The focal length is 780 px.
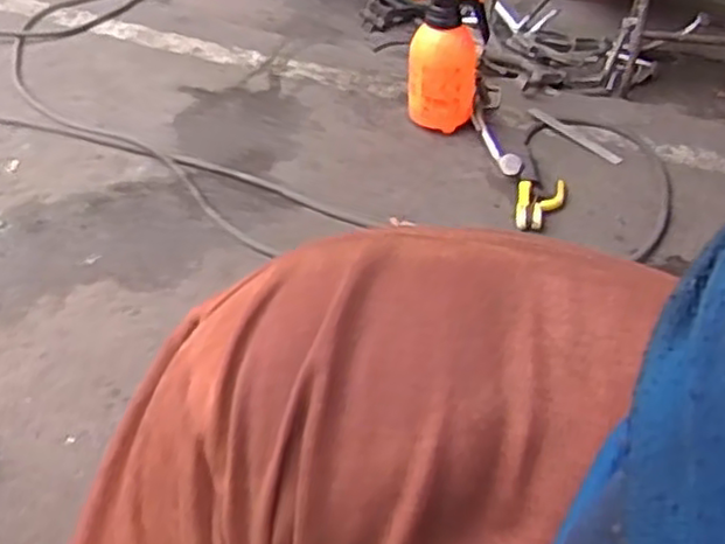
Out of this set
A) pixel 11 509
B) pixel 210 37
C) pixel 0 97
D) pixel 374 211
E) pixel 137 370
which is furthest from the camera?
pixel 210 37

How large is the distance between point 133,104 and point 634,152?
1110mm

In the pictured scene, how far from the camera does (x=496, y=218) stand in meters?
1.500

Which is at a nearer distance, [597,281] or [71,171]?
[597,281]

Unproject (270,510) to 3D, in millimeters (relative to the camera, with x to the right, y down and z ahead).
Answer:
(-24, 63, 205)

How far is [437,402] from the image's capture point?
19.7 cm

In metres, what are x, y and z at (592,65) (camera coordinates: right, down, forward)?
(0.584, -0.523, 1.972)

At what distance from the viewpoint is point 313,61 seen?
6.520ft

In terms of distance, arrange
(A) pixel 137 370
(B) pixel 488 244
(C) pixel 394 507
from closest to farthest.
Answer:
(C) pixel 394 507
(B) pixel 488 244
(A) pixel 137 370

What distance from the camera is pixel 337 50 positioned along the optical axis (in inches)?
82.24

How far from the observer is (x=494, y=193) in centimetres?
153.3

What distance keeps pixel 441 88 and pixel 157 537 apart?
148.9 centimetres

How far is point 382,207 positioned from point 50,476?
0.762 m

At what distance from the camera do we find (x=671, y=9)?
2143 millimetres

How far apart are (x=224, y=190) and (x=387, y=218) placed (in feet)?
1.068

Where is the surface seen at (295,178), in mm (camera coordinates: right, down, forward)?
(-134, -189, 1562)

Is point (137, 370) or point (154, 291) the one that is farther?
point (154, 291)

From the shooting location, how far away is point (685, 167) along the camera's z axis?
1567 millimetres

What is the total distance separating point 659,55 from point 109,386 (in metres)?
1.621

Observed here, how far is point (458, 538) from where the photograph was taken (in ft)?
0.647

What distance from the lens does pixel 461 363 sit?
7.93 inches

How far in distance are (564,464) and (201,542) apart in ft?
0.327
